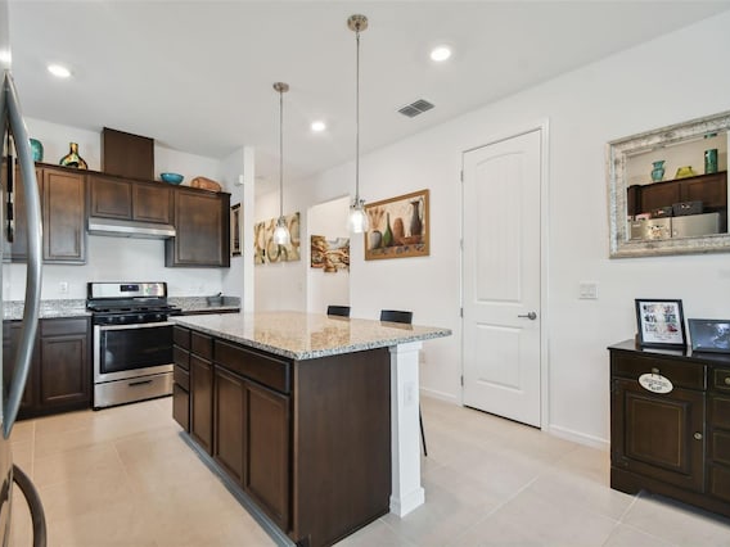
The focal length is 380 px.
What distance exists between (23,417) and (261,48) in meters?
3.57

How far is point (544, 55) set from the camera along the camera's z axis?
268cm

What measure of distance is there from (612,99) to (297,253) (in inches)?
164

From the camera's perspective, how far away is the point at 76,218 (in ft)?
11.7

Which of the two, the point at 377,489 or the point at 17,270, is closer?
the point at 377,489

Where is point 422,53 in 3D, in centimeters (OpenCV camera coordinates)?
(39, -151, 261)

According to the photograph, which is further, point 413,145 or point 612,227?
point 413,145

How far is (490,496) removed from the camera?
2091 mm

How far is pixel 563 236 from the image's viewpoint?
114 inches

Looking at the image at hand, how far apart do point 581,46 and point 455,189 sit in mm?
1399

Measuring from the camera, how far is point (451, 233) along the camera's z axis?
366 centimetres

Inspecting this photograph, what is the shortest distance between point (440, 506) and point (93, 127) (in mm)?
4581

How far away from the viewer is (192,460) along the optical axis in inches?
97.1

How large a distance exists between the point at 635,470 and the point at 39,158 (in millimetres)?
5073

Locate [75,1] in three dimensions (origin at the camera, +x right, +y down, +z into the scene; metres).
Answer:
(-1.64, -1.54, 2.09)

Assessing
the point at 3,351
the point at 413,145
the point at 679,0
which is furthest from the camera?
the point at 413,145

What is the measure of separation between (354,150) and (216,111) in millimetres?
1649

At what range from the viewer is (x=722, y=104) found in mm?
2269

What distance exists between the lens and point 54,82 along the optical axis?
2909 mm

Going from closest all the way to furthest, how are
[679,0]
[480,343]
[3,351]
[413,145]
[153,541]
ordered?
[3,351], [153,541], [679,0], [480,343], [413,145]

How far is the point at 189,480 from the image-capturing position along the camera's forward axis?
2214mm

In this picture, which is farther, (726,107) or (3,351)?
(726,107)

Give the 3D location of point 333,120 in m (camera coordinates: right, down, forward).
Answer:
(-0.31, -1.49, 3.66)
